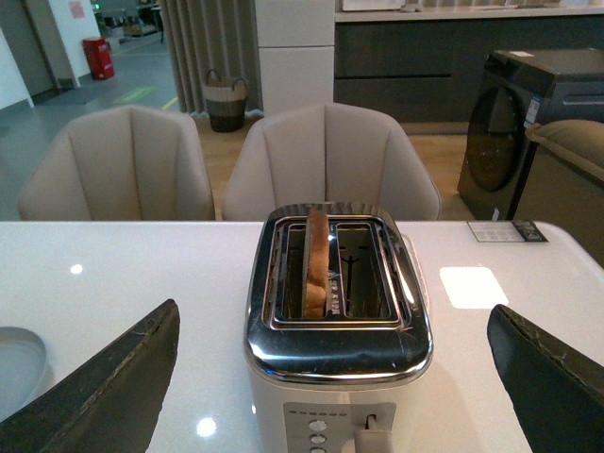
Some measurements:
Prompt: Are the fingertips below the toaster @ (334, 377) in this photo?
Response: No.

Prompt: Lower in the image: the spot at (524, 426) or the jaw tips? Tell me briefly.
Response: The spot at (524, 426) is lower in the image.

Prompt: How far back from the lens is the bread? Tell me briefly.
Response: Approximately 32.5 cm.

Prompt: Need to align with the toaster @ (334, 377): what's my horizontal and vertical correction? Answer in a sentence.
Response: The offset is 1.4 cm to the right and 14.8 cm down.

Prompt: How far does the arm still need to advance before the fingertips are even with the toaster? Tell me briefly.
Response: Roughly 9.9 cm.

